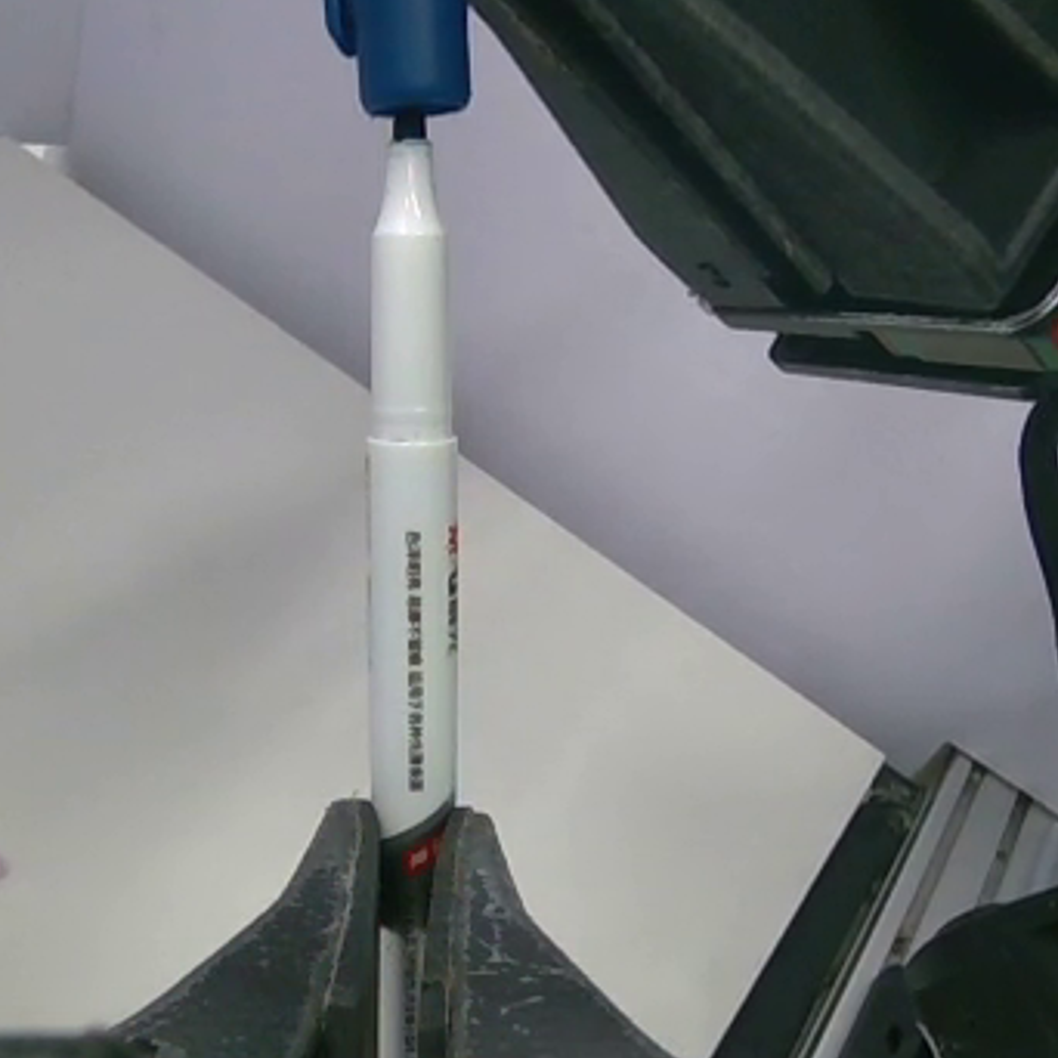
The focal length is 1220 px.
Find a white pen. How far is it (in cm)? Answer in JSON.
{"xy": [409, 443], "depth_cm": 12.5}
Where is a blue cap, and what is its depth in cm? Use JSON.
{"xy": [397, 1], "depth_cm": 11.4}
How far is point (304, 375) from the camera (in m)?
0.736
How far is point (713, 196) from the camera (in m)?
0.138
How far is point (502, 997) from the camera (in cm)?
9.5
